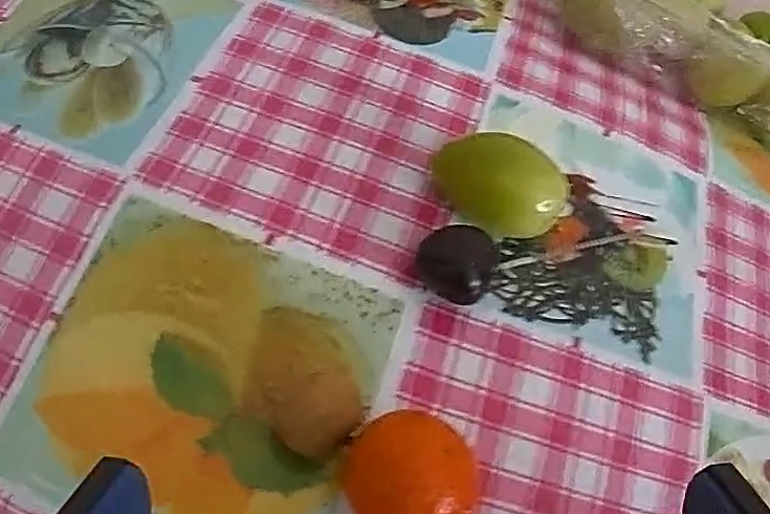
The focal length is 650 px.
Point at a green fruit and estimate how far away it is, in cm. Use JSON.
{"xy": [501, 183], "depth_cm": 24.0}
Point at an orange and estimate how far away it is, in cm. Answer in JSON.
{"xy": [412, 476], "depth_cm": 17.4}
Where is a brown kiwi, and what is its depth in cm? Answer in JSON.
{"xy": [309, 392], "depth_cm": 19.1}
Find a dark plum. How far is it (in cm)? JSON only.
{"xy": [456, 261], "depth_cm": 22.8}
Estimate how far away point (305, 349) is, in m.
0.220
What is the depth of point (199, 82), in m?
0.269
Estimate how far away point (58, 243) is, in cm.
21.4
